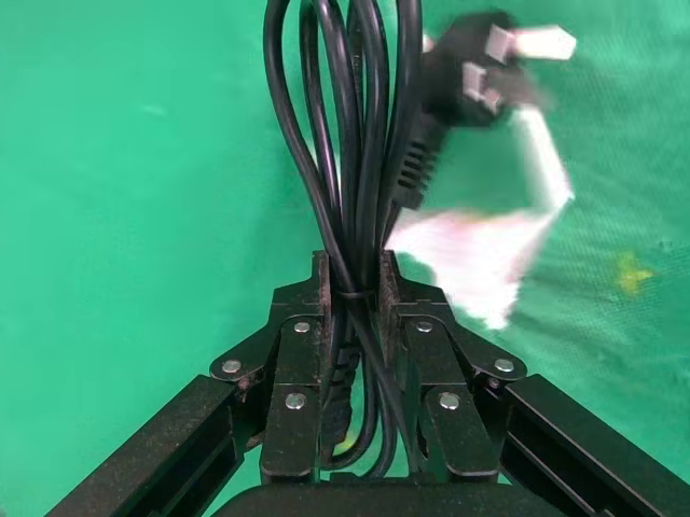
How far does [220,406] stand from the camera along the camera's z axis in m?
0.096

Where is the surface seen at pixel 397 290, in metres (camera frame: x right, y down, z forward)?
(0.016, 0.010, 0.143)

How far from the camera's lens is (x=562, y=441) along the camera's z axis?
0.091 metres

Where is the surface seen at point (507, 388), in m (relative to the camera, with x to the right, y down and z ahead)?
(0.035, 0.028, 0.103)

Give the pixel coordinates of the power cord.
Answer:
(343, 129)

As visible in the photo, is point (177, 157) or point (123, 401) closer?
point (177, 157)

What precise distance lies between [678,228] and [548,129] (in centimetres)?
5.3

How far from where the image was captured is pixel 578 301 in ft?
0.565

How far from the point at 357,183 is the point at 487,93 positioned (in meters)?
0.061

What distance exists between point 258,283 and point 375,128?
119 millimetres

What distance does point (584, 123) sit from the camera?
162 millimetres

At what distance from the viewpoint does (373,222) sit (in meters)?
0.152

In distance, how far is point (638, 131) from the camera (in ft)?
0.514

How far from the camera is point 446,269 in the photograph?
0.187 meters

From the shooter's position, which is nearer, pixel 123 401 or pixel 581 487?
pixel 581 487

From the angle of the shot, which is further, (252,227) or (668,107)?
(252,227)

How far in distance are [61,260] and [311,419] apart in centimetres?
24.8

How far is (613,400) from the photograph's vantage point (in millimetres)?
174
